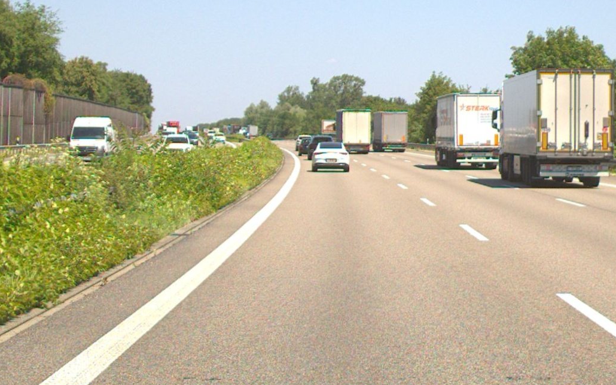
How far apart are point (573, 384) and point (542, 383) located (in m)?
0.21

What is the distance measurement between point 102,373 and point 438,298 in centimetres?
718

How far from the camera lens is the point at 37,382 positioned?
1339 centimetres

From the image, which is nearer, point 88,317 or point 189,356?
point 189,356

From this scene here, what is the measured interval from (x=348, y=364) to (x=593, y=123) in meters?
53.8

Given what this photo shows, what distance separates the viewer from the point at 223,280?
76.6ft

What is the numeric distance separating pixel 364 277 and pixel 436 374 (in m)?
9.98

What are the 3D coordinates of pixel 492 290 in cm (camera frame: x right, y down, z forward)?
(194, 102, 2153)

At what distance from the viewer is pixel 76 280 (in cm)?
2050

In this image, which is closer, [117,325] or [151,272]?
[117,325]

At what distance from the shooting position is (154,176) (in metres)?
39.0

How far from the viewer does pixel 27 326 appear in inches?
698

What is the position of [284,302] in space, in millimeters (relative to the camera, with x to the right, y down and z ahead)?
(-232, 1074, 20243)

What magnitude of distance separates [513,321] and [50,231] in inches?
315

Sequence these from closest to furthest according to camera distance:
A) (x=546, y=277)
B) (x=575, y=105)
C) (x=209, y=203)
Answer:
(x=546, y=277)
(x=209, y=203)
(x=575, y=105)

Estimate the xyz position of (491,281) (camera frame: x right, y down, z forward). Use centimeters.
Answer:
(208, 101, 2321)

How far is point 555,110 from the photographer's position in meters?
67.3

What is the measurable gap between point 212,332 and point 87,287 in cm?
469

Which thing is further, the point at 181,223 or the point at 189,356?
the point at 181,223

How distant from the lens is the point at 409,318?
18270mm

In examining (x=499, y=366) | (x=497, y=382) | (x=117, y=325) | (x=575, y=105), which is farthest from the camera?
(x=575, y=105)

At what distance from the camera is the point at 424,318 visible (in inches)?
717

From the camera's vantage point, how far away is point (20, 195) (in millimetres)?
24109
